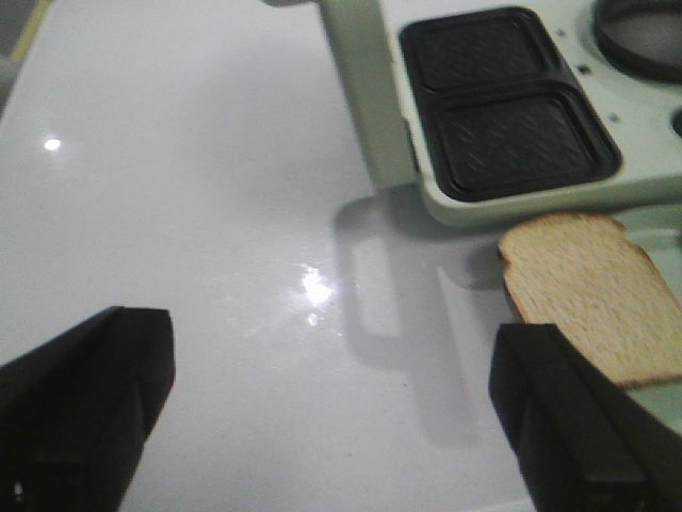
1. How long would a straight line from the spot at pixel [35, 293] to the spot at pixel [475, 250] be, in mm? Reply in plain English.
The distance of the spot at pixel [35, 293] from the spot at pixel [475, 250] is about 380 mm.
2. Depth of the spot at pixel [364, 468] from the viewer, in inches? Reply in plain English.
Seen from the camera, the spot at pixel [364, 468] lies at a depth of 13.4 in.
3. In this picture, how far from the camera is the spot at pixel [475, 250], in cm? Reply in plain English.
From the lens, the spot at pixel [475, 250] is about 43.0 cm away.
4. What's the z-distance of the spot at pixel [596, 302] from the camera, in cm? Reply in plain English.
The spot at pixel [596, 302] lies at roughly 36.2 cm from the camera.
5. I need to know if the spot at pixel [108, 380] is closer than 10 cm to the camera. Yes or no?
yes
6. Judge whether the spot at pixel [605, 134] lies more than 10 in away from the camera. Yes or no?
yes
